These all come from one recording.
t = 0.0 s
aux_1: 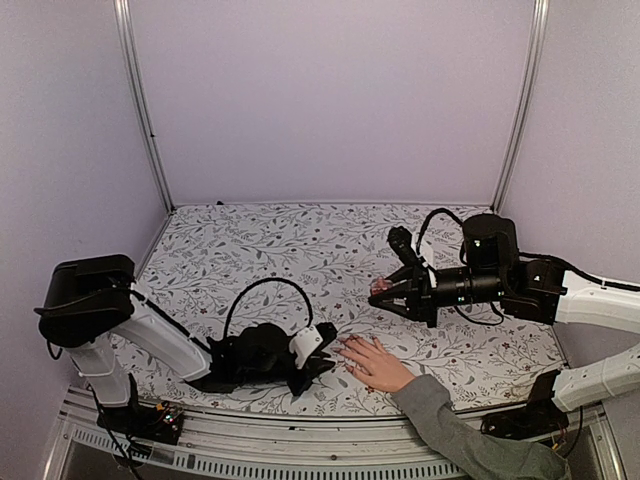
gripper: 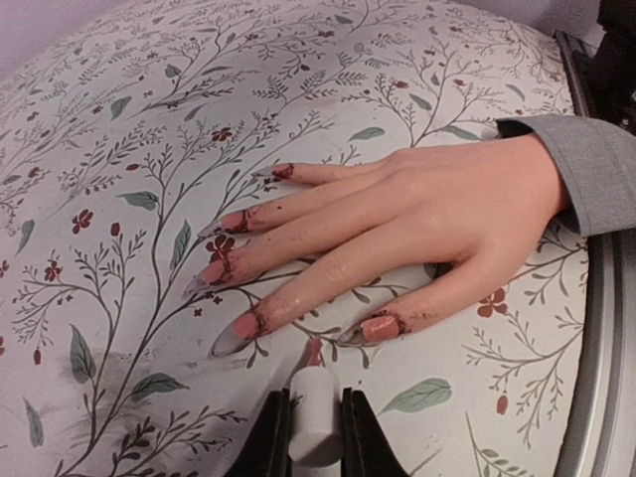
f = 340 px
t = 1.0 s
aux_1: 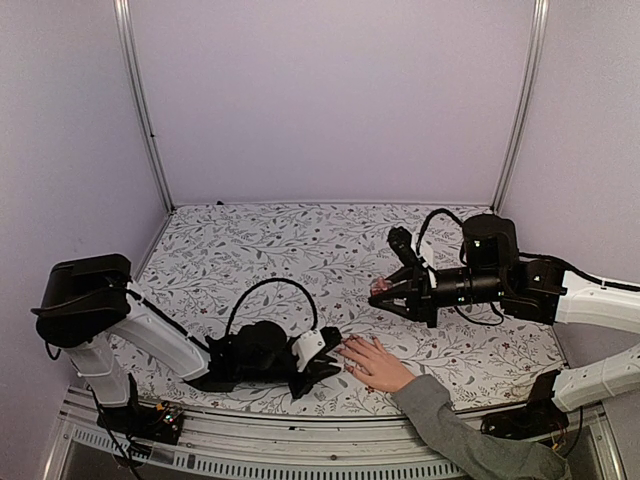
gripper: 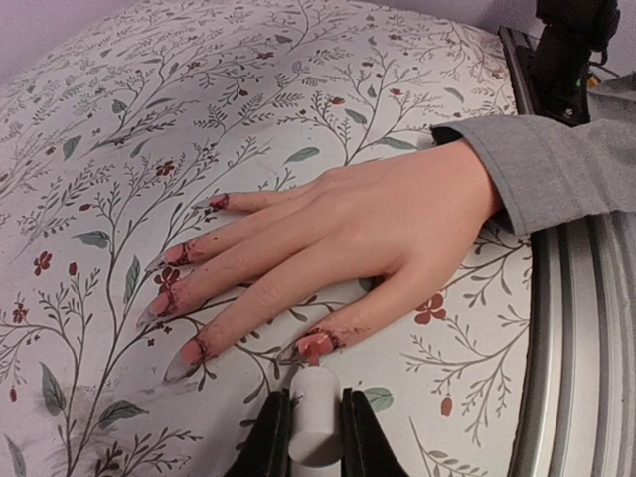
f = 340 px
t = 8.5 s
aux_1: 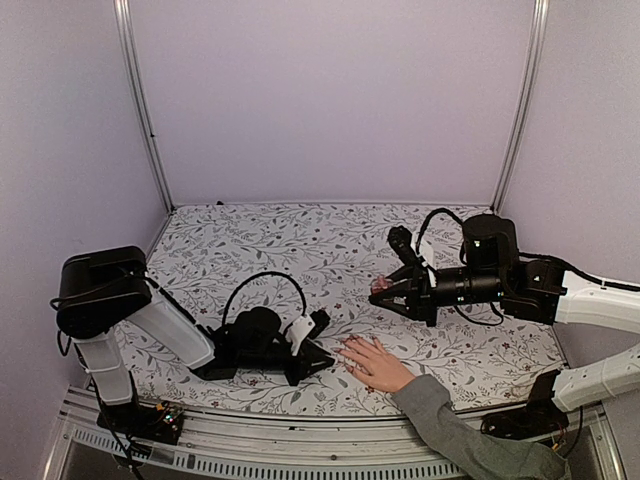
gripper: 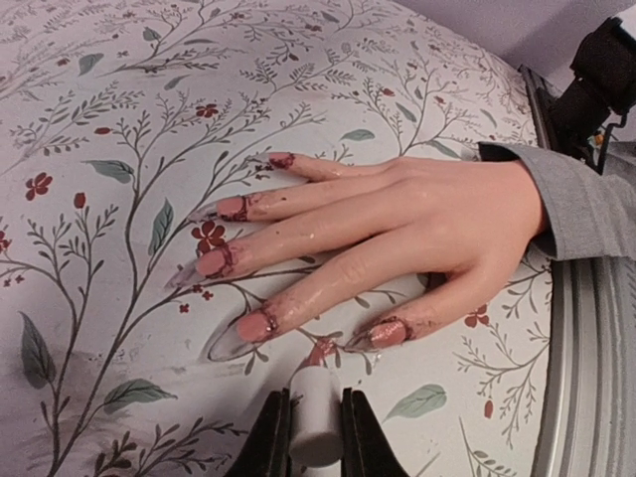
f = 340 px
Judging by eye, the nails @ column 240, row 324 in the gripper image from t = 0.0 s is 12.3 cm from the camera.
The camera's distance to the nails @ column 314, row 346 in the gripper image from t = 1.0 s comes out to 13.3 cm.
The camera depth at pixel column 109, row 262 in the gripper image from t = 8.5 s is 12.1 cm.
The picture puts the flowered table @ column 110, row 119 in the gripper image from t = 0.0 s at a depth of 22.8 cm.
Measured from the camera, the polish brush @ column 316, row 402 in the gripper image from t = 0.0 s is 8.4 cm away.
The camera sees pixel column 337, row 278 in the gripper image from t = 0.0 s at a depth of 12.8 cm.
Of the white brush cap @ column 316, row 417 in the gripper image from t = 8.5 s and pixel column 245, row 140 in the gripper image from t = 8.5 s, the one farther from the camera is pixel column 245, row 140 in the gripper image from t = 8.5 s.
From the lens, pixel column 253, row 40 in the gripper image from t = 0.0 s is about 29.5 cm away.
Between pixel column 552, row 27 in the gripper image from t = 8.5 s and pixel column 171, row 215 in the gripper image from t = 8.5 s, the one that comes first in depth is pixel column 171, row 215 in the gripper image from t = 8.5 s.
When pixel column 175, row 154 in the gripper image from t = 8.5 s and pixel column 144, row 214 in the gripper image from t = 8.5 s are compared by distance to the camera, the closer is pixel column 144, row 214 in the gripper image from t = 8.5 s.
